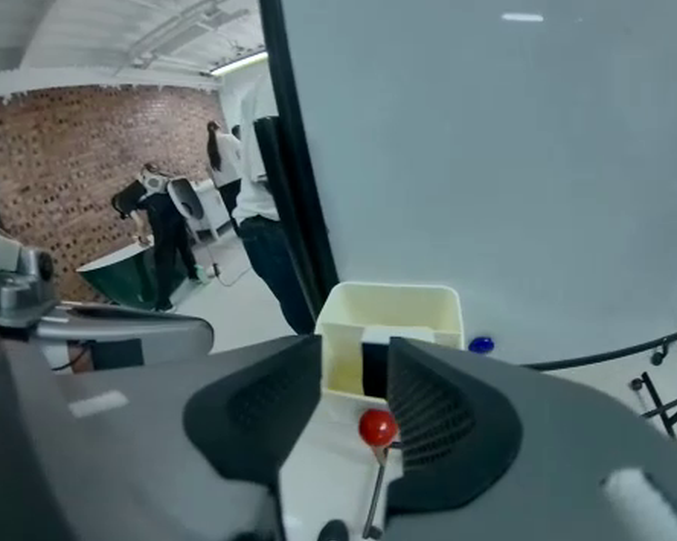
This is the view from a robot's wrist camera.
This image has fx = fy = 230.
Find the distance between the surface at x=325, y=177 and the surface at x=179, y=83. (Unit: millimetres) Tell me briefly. Just about 4422 mm.
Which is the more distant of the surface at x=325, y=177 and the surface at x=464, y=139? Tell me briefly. The surface at x=325, y=177, by depth.
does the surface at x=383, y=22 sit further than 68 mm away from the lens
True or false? true
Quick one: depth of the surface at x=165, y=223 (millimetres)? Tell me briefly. The depth is 1917 mm.
